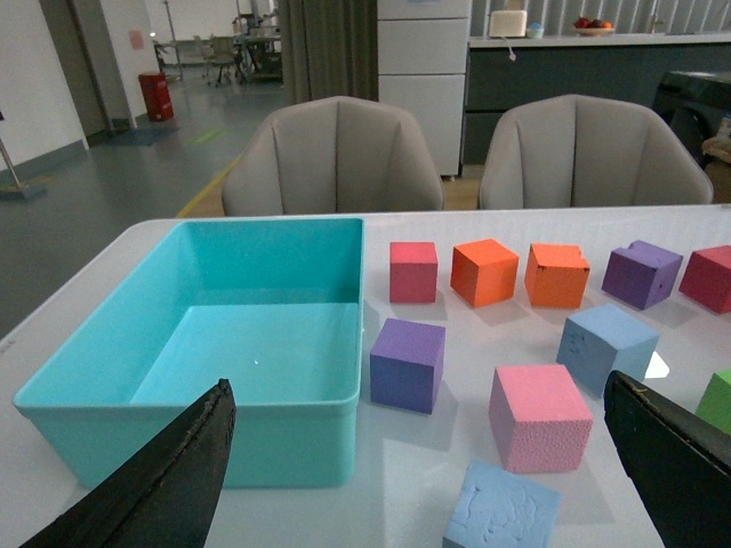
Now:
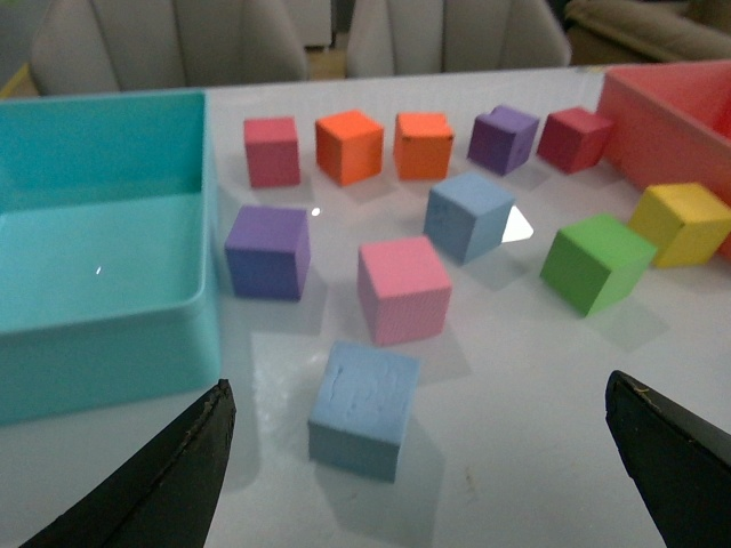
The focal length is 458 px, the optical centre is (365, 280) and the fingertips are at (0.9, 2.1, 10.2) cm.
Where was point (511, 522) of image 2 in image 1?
out of view
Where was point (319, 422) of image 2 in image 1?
[455, 541]
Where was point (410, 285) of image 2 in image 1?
[548, 413]
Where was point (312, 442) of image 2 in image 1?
out of view
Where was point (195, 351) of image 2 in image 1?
[340, 448]
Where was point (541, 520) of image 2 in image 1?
out of view
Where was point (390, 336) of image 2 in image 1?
[523, 463]
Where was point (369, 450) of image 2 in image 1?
out of view
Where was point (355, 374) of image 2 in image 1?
[492, 496]
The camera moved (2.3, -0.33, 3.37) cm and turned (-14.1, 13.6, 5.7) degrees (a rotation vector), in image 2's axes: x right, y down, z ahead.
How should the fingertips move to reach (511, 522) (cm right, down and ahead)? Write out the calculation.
Same point in image 1: out of view, so can't triangulate
Estimated depth: about 28.1 cm
Right of the camera: about 9.1 cm
Down from the camera: about 15.0 cm
From the fingertips = (right, down, depth) - fingertips = (9.1, 15.0, 28.1) - (0.9, 2.1, 10.2) = (8.2, 12.9, 17.9) cm
Would the fingertips close on that exact spot? no
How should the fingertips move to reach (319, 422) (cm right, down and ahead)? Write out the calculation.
Same point in image 1: (455, 541)
Lens distortion: small
With the camera's turn undone = (455, 541) rotated by (14.1, -13.6, -5.7) degrees = (359, 400)
Disparity in x = 359 - 319 = 40 px
Pixels from centre = 359 - 365 = -6 px
Depth = (focal length * move right - pixels from centre * move ahead) / disparity = (458 * 2.3 - (-6) * 3.37) / 40 = (1053.4 - (-20.22)) / 40 = 1073.62 / 40 = 26.8 cm
Right of the camera = (x - centre x) * depth / focal length = (319 - 365) * 26.8 / 458 = -2.7 cm
Down from the camera = (y - centre y) * depth / focal length = (422 - 280) * 26.8 / 458 = 8.3 cm
From the fingertips = (right, down, depth) - fingertips = (-2.7, 8.3, 26.8) - (0.9, 2.1, 10.2) = (-3.6, 6.2, 16.6) cm
Would the fingertips close on that exact spot? no
